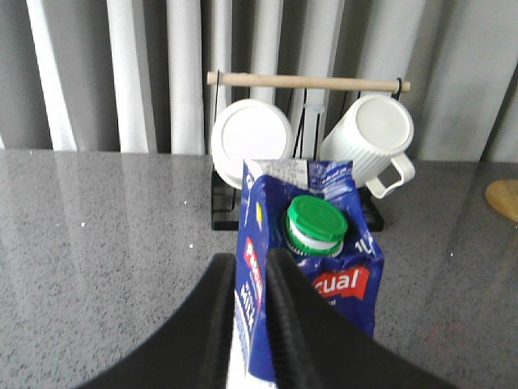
the milk at [312, 267] L/R = right
end effector to the milk at [312, 267] axial (centimetres) = 6.2
